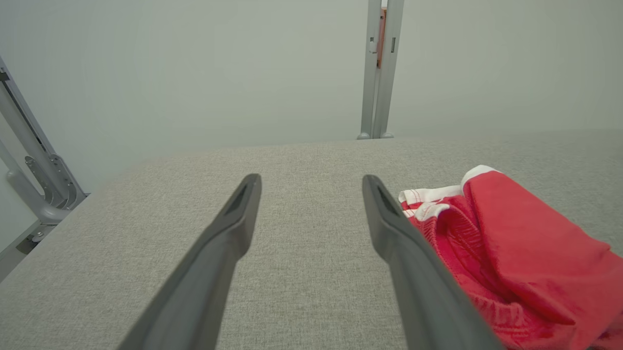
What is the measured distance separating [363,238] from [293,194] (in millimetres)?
106

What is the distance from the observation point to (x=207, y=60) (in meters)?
0.635

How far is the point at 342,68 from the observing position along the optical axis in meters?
0.663

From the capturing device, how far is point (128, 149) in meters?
0.765

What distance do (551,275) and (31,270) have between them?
0.471 m

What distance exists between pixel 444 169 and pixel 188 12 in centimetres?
64.9

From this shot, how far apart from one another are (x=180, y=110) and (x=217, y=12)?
0.929 feet

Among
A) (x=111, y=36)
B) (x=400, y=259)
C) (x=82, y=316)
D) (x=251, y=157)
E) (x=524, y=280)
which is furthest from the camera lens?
(x=111, y=36)

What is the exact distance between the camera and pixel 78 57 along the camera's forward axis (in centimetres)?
60.7

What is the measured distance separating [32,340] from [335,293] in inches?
10.13

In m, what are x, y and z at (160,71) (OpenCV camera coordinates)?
(-0.401, -0.276, 0.643)

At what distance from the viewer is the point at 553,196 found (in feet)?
0.976

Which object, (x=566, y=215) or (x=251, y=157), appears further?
(x=251, y=157)

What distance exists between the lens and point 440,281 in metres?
0.063

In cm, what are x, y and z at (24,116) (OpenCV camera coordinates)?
(-84.2, -17.1, 67.0)

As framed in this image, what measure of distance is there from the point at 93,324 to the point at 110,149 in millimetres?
750

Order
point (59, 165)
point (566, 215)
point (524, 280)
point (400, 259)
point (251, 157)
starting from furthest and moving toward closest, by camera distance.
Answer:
1. point (59, 165)
2. point (251, 157)
3. point (566, 215)
4. point (524, 280)
5. point (400, 259)

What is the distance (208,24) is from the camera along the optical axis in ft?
1.932

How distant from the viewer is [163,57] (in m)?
0.625

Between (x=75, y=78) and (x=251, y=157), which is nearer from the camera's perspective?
(x=251, y=157)

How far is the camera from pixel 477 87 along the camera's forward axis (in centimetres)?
69.4

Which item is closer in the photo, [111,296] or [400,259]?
[400,259]

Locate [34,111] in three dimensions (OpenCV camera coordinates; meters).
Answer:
(-0.813, -0.187, 0.673)
